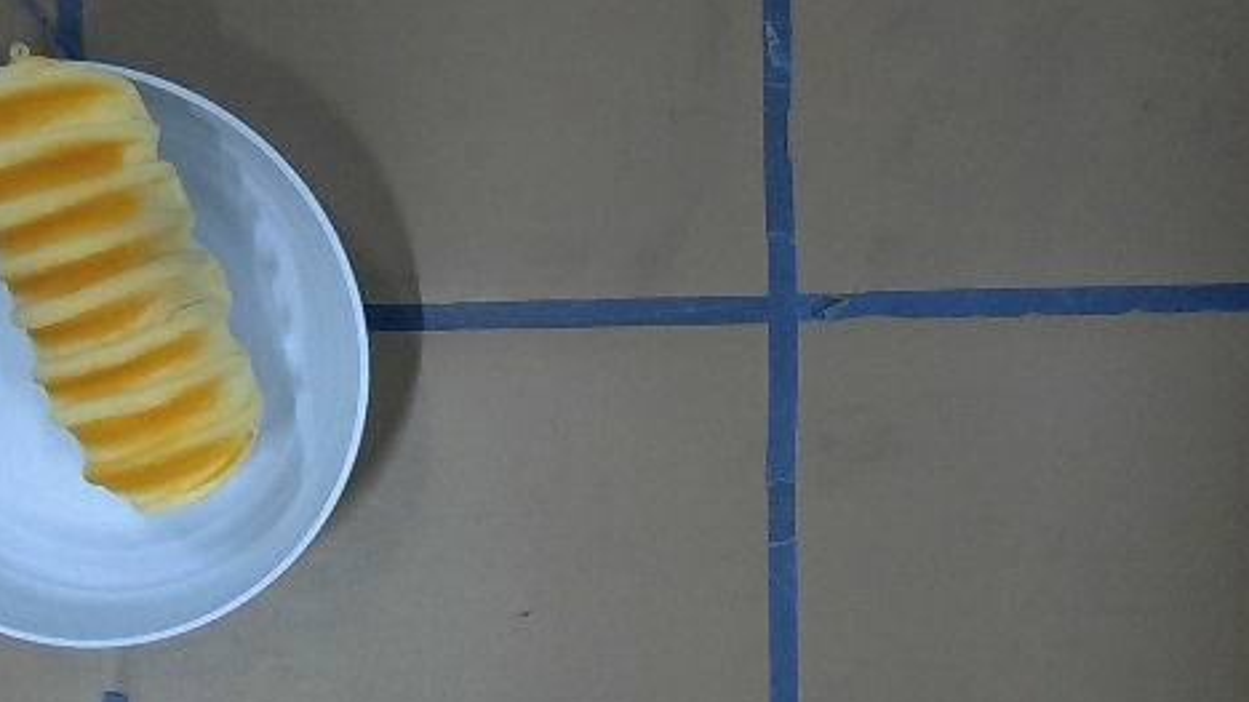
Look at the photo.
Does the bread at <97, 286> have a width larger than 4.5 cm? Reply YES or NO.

YES.

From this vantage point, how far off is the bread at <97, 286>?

39 cm.

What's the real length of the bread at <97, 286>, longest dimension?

15 cm.

